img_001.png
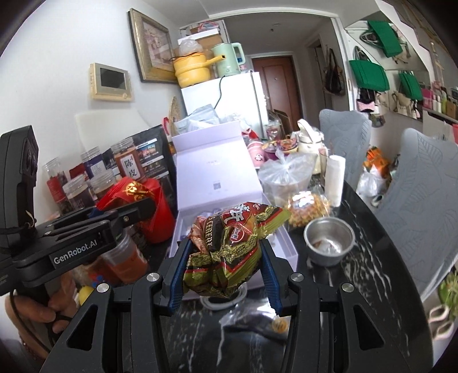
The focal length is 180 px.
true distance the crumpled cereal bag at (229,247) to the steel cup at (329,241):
299 millimeters
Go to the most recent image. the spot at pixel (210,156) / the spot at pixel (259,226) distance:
439 millimeters
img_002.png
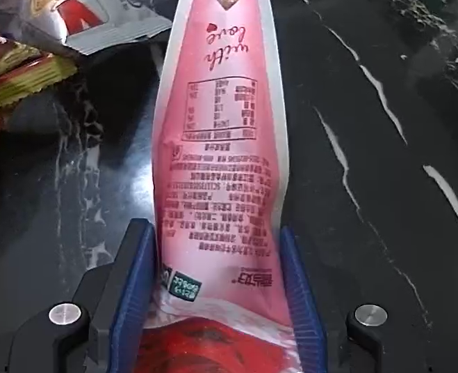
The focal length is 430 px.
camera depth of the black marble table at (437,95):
171 millimeters
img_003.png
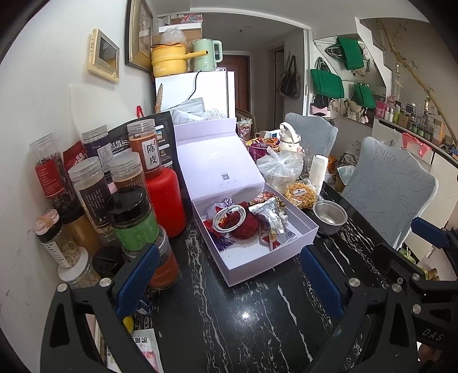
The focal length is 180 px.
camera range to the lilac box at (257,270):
314 millimeters
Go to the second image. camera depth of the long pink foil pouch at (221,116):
122 millimeters
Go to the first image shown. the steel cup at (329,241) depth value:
304 millimeters
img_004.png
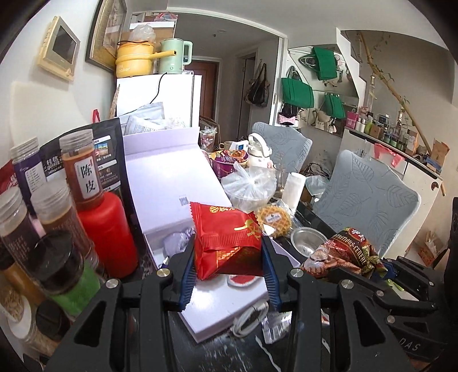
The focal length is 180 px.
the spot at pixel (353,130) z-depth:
1363 millimeters
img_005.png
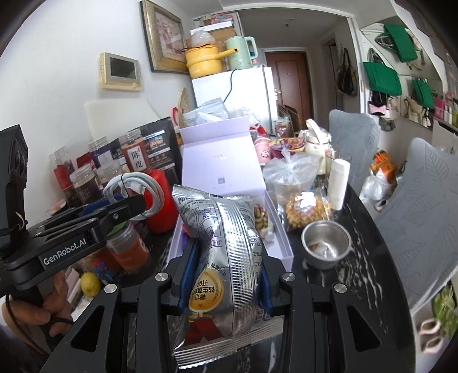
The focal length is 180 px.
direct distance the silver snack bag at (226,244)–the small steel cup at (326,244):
310 millimeters
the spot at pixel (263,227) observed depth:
359 millimeters
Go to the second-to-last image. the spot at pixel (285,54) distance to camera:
1506 millimeters
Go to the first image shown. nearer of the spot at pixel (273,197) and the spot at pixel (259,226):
the spot at pixel (259,226)
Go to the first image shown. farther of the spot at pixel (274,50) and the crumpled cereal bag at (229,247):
the spot at pixel (274,50)
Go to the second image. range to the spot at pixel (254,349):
108 millimeters
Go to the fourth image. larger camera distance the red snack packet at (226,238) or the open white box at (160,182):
the open white box
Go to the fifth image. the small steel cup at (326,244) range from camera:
311 millimeters
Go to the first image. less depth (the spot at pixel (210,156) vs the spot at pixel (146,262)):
the spot at pixel (146,262)
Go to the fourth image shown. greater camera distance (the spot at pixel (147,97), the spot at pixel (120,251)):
the spot at pixel (147,97)
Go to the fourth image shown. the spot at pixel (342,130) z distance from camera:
2144 millimeters
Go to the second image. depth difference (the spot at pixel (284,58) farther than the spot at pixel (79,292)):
96 millimeters
